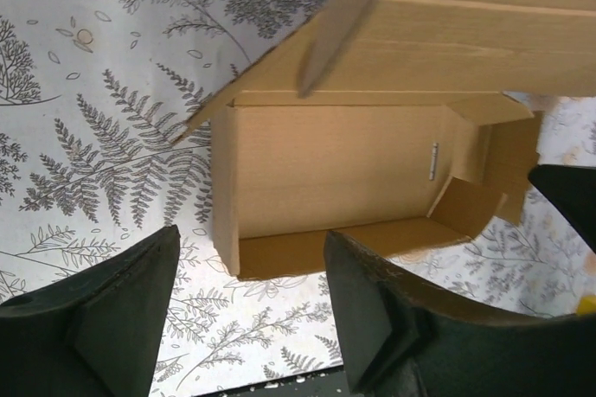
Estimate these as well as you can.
> If the box at pixel [388, 159] swapped spots with whatever lies at the centre of the frame, would the centre item head right or left?
Right.
> If you ran np.flipud on the photo, which side would the floral cloth at pixel [52, 76] appear on, left or right?
Left.
